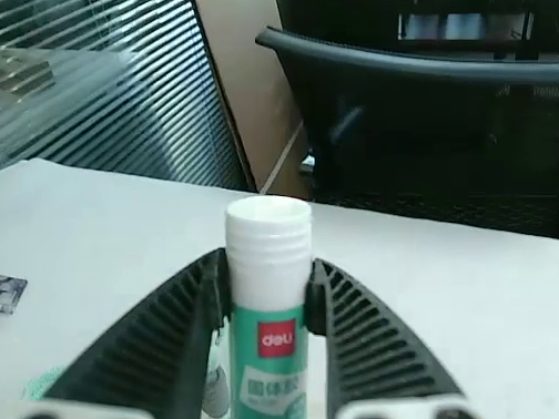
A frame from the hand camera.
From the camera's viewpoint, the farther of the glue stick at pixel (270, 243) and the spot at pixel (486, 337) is the spot at pixel (486, 337).
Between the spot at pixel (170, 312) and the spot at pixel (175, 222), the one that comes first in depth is the spot at pixel (170, 312).
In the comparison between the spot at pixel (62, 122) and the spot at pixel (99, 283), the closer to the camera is the spot at pixel (99, 283).
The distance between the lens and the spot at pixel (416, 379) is 89 millimeters.
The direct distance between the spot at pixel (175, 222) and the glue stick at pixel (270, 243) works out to 520 millimeters.
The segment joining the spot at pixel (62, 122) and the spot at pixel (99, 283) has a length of 491 millimeters.
